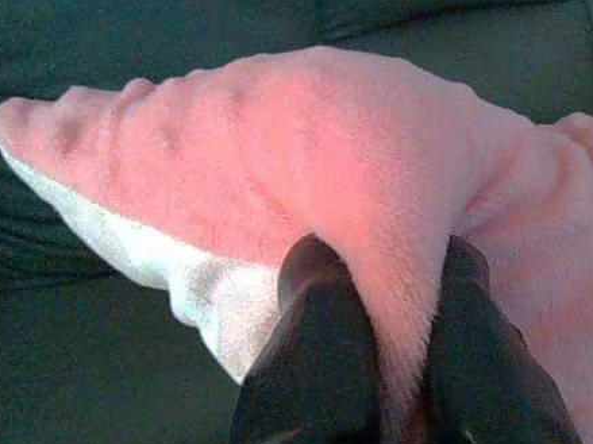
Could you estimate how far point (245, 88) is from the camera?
0.397ft

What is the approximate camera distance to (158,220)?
13.3 centimetres

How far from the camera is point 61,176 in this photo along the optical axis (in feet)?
0.491

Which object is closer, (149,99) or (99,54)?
(149,99)

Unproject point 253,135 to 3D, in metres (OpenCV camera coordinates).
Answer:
(-0.008, -0.017, 0.112)

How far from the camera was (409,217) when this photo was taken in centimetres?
7.5

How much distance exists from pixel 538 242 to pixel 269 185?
0.057 metres

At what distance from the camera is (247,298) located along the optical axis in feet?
0.374

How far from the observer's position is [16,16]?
51.4cm

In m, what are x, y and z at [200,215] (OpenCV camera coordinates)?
(-0.021, -0.001, 0.124)

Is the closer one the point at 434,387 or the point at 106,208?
the point at 434,387

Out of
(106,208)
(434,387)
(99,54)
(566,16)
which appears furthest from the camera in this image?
(566,16)

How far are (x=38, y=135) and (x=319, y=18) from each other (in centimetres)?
58.8

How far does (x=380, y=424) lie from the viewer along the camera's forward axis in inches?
2.51

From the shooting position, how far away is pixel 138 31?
557mm

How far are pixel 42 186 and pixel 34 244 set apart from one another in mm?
473

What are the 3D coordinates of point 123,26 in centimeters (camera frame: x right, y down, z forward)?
(-16.6, -19.0, 55.0)

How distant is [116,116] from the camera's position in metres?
0.148

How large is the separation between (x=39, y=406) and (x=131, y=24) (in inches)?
14.24

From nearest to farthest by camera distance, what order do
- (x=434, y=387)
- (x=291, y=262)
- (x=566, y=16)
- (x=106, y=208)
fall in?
(x=434, y=387) → (x=291, y=262) → (x=106, y=208) → (x=566, y=16)

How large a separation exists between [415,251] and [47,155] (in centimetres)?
11.3

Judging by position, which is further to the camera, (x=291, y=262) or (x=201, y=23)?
(x=201, y=23)

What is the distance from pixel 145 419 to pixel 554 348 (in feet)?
1.442
